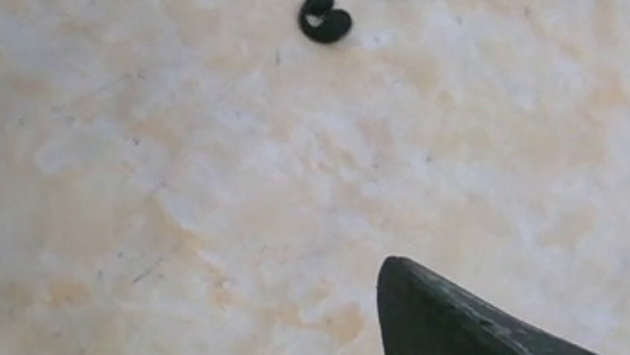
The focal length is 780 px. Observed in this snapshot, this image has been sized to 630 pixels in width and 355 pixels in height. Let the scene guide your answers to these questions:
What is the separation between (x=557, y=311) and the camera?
368 millimetres

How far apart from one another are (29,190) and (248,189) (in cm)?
9.1

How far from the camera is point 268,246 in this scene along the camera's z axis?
32.1 centimetres

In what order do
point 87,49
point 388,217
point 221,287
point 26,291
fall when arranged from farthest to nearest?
point 388,217 → point 87,49 → point 221,287 → point 26,291

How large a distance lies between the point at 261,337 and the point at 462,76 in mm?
180

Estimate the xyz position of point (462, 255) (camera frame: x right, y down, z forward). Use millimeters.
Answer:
(62, 34, 360)

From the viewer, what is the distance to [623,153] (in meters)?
0.43

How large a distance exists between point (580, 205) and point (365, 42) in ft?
0.42

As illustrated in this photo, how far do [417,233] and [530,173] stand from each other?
7.6 centimetres

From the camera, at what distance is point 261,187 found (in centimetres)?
33.3

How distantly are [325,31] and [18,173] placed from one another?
162 mm

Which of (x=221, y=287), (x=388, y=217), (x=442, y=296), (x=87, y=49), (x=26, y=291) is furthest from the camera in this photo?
(x=388, y=217)

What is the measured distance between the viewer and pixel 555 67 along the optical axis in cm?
43.9

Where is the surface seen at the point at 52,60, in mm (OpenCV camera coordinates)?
(-111, -50, 317)

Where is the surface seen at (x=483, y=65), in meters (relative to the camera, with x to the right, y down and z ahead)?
(0.083, -0.057, 0.418)

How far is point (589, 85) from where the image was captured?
44.3 cm

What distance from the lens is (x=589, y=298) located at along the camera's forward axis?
379 millimetres

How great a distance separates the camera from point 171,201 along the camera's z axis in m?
0.31

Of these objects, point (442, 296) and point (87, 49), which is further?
point (87, 49)

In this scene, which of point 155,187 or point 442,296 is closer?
point 442,296

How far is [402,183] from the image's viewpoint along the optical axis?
36.4cm

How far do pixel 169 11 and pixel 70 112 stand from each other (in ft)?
0.24
